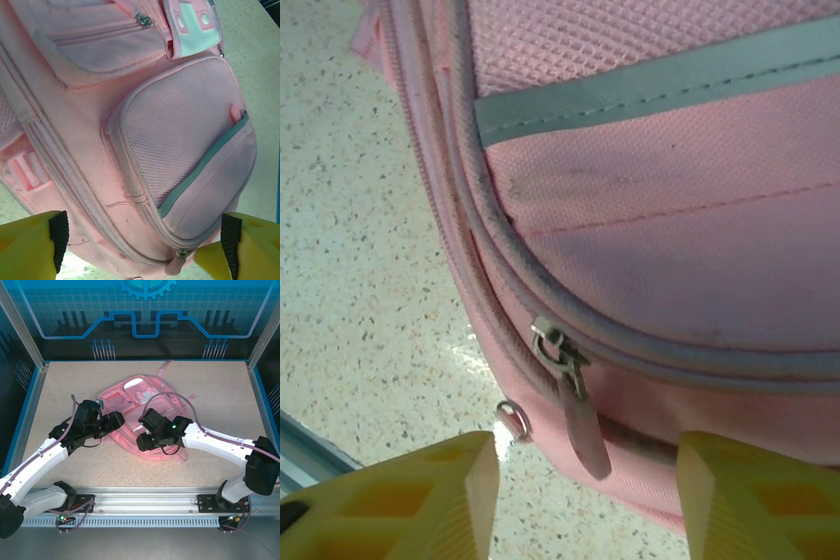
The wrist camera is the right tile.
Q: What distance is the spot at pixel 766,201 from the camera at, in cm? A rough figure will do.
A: ~8cm
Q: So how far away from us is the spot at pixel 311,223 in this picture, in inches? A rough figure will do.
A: ~10in
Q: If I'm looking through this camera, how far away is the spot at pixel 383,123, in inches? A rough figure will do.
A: ~10in
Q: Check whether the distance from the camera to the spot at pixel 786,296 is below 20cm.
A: yes
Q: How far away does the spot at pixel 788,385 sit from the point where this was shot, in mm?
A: ~83mm
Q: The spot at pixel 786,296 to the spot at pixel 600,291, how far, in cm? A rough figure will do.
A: ~4cm
